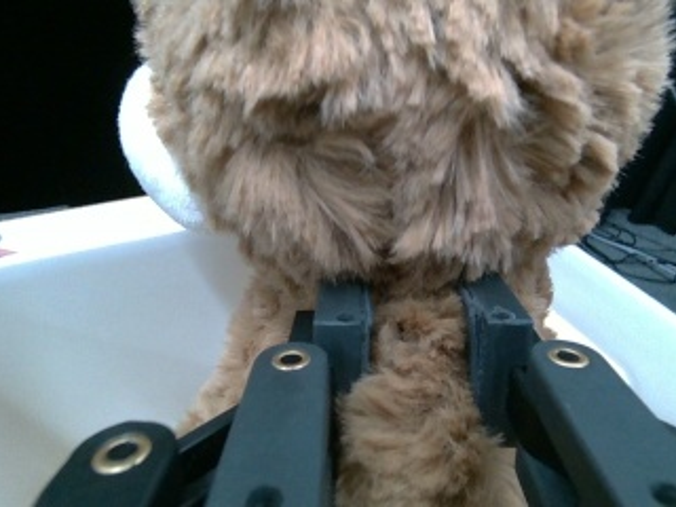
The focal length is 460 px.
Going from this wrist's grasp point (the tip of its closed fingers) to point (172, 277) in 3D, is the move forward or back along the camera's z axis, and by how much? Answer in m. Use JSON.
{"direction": "forward", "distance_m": 0.107}

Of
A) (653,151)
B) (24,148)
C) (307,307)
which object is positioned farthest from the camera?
(653,151)

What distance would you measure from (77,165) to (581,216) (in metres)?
1.309

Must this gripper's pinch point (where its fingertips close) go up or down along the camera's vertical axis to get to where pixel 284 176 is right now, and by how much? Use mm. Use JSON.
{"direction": "up", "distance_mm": 19}

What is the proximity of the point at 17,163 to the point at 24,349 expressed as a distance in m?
1.110

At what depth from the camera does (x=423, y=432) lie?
73mm

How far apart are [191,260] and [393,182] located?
16.6 centimetres

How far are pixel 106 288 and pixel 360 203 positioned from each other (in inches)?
6.51

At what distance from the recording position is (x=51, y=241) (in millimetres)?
406

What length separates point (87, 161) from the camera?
1184 mm

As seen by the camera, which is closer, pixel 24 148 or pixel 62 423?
pixel 62 423

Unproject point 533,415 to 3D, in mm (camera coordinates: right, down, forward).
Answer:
(29, 24, 65)

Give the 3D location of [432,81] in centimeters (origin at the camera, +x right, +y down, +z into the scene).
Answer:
(1.4, -2.5, 6.7)

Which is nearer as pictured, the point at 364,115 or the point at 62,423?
the point at 364,115

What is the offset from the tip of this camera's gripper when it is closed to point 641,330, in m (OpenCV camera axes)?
(0.125, 0.030, 0.093)

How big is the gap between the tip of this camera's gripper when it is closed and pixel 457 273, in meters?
0.031

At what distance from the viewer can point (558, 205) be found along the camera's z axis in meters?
0.079

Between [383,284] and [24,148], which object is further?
[24,148]

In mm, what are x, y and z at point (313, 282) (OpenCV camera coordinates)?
(-4, 5, 86)

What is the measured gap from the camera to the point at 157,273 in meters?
0.214

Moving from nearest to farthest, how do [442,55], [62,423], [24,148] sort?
[442,55]
[62,423]
[24,148]

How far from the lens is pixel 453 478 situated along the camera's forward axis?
0.237 ft

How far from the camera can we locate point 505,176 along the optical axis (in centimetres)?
7.4

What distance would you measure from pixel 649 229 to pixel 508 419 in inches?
87.85

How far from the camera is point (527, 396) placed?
67mm

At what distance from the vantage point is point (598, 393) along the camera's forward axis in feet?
0.194
